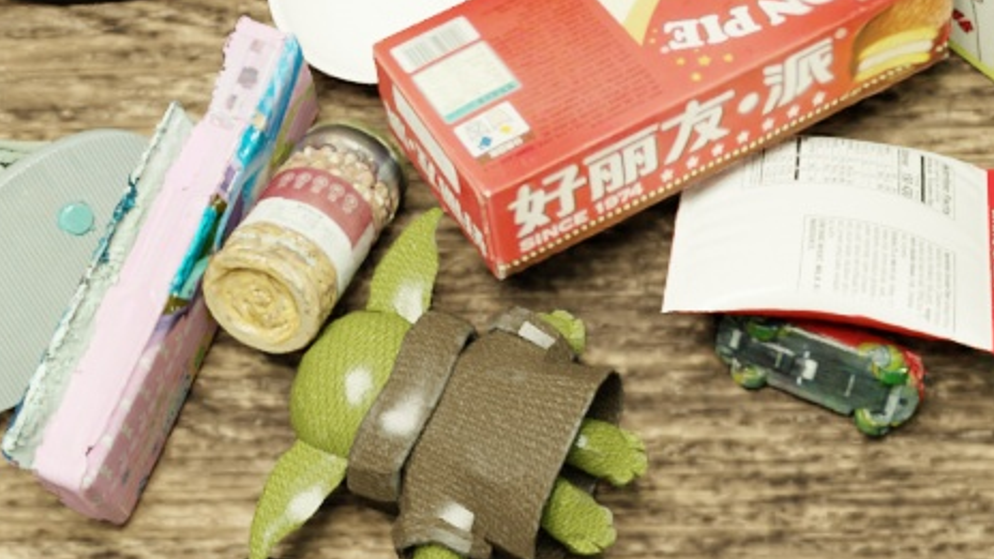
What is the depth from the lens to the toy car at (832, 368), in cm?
85.4
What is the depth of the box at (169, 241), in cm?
89.1
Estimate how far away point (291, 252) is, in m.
0.852
